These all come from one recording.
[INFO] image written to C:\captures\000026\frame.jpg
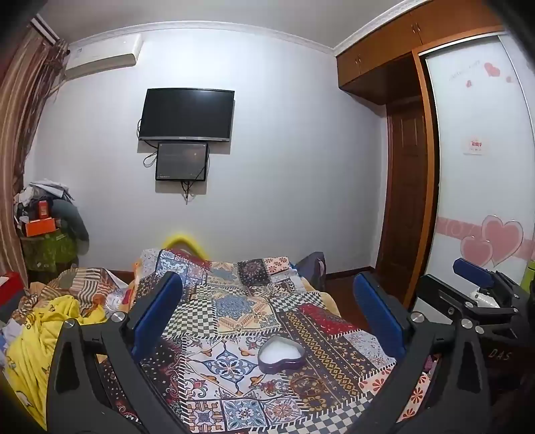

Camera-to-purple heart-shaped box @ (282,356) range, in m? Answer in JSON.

{"value_m": 0.36}

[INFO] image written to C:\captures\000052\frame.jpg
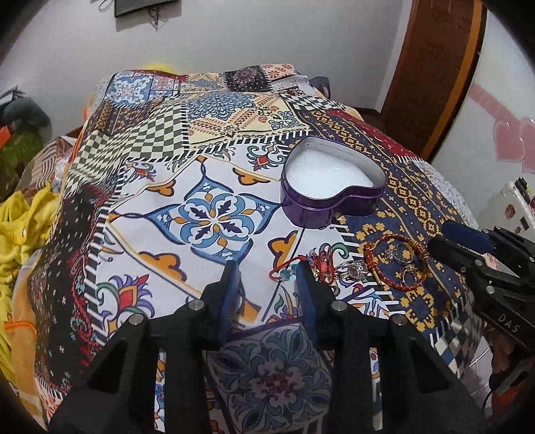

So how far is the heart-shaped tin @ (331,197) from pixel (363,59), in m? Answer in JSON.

{"value_m": 1.96}

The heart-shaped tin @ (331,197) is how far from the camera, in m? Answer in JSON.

{"value_m": 0.15}

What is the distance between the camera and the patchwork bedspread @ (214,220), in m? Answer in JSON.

{"value_m": 0.17}

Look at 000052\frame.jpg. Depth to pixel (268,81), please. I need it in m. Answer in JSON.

{"value_m": 0.60}

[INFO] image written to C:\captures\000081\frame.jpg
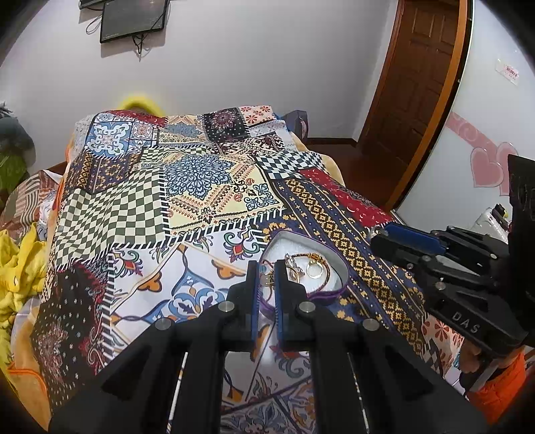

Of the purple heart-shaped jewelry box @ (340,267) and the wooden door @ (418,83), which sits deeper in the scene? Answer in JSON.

{"value": "wooden door"}

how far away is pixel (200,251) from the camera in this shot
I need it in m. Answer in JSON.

{"value_m": 0.24}

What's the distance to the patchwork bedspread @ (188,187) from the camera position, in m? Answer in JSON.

{"value_m": 0.30}

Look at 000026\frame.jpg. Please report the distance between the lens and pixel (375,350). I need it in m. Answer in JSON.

{"value_m": 0.37}

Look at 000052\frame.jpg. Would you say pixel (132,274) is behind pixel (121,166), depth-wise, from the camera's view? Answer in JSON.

{"value": false}

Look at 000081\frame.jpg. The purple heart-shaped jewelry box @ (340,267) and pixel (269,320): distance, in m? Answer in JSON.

{"value_m": 0.10}

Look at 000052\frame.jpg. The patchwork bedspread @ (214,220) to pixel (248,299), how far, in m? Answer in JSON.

{"value_m": 0.08}

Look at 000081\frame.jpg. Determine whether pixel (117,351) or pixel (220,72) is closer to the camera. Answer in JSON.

{"value": "pixel (117,351)"}

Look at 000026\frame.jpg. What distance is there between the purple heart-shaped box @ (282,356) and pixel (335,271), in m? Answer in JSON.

{"value_m": 1.90}

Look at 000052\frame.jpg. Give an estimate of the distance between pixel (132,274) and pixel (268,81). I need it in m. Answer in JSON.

{"value_m": 0.70}

